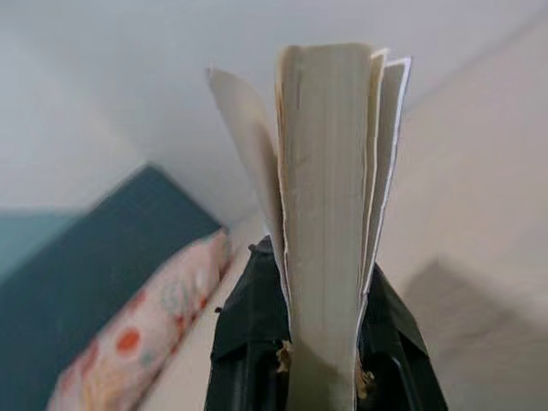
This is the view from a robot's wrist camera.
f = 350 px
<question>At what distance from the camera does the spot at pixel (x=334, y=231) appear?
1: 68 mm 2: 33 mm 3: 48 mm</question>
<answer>1</answer>
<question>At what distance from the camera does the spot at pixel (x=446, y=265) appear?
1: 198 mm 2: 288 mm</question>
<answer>2</answer>
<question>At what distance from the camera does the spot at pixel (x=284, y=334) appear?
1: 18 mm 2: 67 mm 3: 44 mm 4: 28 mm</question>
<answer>2</answer>
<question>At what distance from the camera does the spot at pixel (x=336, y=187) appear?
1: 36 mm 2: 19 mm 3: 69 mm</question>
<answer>3</answer>
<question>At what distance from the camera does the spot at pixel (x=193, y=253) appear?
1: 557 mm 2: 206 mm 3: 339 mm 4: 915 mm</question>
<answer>4</answer>
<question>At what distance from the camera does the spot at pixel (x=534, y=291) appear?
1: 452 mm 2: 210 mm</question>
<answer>2</answer>
